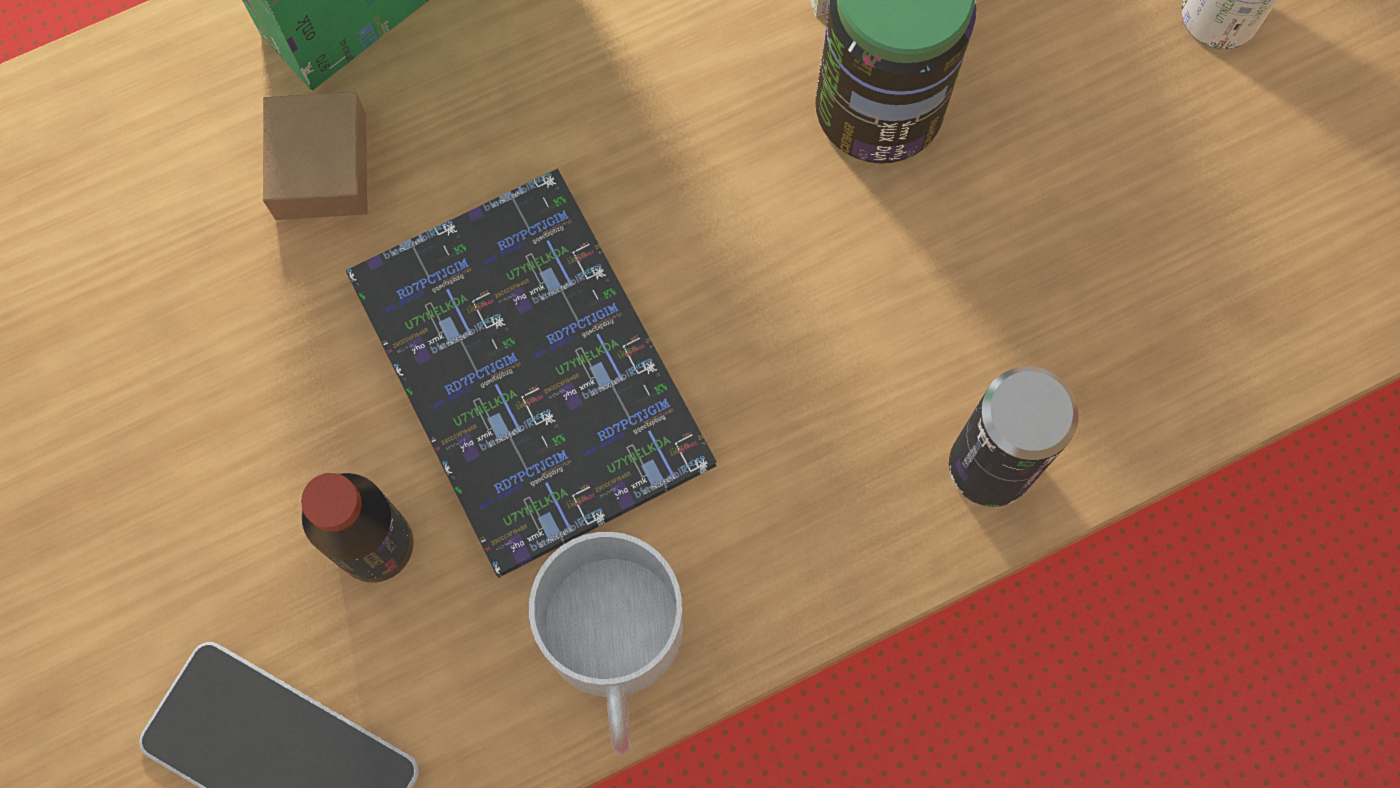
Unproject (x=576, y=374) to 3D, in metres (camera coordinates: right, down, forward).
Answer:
(-0.077, -0.012, 1.036)

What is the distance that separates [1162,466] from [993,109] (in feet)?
0.854

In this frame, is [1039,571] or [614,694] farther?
[1039,571]

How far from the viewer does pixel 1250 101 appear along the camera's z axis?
1099mm

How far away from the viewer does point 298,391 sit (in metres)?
1.045

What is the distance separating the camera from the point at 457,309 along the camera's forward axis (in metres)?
1.047

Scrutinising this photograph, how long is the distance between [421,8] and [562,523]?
37.1 cm

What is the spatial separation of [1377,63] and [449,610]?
0.708 meters

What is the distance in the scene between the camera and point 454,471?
1.019 meters

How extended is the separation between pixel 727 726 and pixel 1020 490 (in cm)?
68.2

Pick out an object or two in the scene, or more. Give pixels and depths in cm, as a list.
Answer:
- bottle [356, 526]: 91.0 cm
- box [314, 156]: 105.1 cm

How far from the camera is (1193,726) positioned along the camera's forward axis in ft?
5.218

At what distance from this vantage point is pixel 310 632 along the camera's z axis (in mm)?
1004

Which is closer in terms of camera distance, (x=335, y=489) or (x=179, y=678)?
(x=335, y=489)

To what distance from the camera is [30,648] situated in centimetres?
100.1

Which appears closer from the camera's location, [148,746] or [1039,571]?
[148,746]

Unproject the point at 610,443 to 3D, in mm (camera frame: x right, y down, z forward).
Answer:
(-55, 31, 1024)

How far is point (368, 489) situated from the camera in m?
0.924
